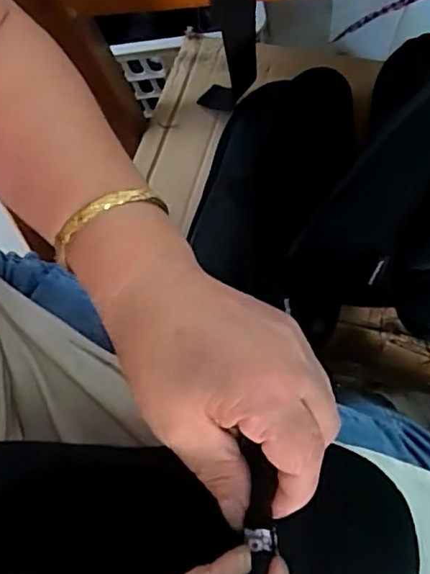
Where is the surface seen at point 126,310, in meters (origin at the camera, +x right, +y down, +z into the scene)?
(-0.038, 0.008, 0.271)

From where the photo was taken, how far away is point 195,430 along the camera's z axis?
26.5 centimetres

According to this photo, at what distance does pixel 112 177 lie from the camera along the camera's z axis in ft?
0.974

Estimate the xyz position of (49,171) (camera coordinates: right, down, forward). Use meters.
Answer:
(-0.083, -0.062, 0.301)

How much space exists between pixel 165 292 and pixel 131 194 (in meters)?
0.057

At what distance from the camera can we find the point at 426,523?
1.019 feet

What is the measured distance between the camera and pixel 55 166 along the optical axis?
0.299 m

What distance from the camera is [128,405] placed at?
371mm

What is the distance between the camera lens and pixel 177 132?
0.617 meters

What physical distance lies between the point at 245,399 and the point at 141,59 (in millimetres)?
590

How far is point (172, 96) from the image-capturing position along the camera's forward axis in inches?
25.01

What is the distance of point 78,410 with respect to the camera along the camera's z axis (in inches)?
14.92

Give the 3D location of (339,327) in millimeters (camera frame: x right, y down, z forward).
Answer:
(122, 36, 543)

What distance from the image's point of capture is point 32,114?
0.998ft
